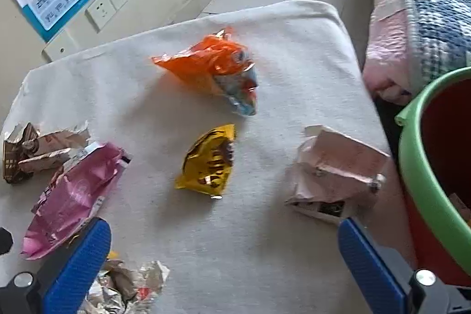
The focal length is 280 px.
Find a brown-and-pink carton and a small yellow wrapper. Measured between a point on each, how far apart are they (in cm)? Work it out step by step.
Brown-and-pink carton: pixel (38, 151), depth: about 29.3 cm
Small yellow wrapper: pixel (208, 159), depth: about 24.3 cm
Offset across the image: about 21.6 cm
Depth offset = 29.3 - 24.3 = 5.0 cm
Distance = sqrt(offset across the image^2 + depth offset^2) = sqrt(21.6^2 + 5.0^2) = 22.2 cm
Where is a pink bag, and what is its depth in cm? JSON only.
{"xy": [77, 195], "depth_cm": 23.1}
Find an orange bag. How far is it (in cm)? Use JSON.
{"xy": [212, 68], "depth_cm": 27.4}
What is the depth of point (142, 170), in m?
0.280
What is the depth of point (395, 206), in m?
0.212
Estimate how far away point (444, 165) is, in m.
0.273
